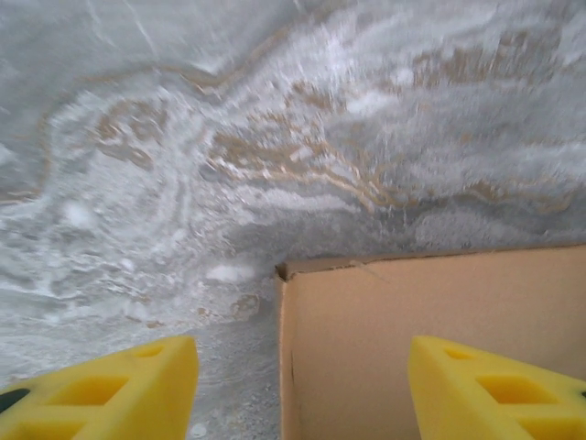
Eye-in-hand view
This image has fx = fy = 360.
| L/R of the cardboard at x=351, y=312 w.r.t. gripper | right |
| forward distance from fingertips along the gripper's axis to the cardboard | 13.9 cm |
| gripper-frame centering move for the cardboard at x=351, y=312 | 3.6 cm to the right, 10.1 cm down |
